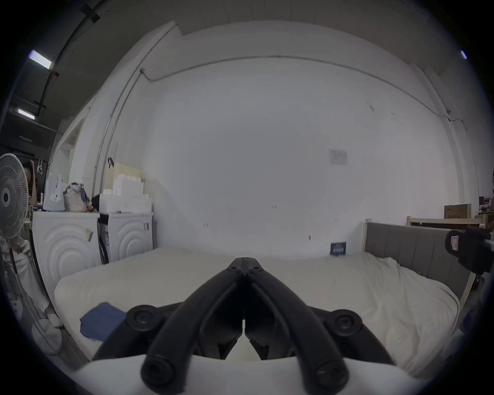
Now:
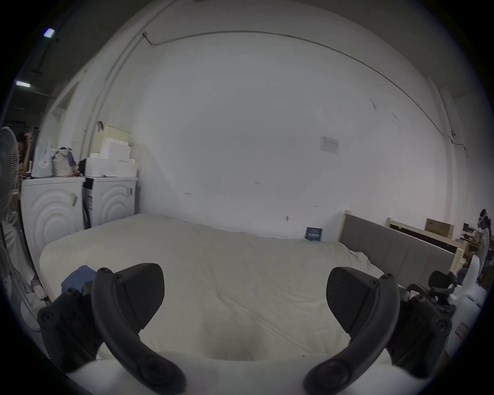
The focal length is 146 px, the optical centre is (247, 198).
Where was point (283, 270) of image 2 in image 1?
[314, 291]
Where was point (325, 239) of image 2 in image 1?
[351, 251]
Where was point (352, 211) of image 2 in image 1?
[372, 218]
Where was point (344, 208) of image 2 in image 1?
[364, 217]
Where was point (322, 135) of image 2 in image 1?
[329, 148]
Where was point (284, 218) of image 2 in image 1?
[307, 238]
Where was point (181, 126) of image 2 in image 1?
[191, 159]
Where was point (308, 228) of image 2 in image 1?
[332, 244]
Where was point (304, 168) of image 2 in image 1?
[318, 184]
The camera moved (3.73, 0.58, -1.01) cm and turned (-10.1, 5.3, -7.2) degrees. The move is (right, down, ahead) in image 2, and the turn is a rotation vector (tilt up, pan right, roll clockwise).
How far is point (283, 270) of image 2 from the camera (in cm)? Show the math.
Same point in image 1: (314, 291)
Lens distortion: too large to triangulate
Estimated depth ≈ 71.0 cm
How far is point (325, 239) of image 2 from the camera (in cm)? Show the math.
Same point in image 1: (351, 251)
Lens distortion: too large to triangulate
Estimated depth ≈ 134.3 cm
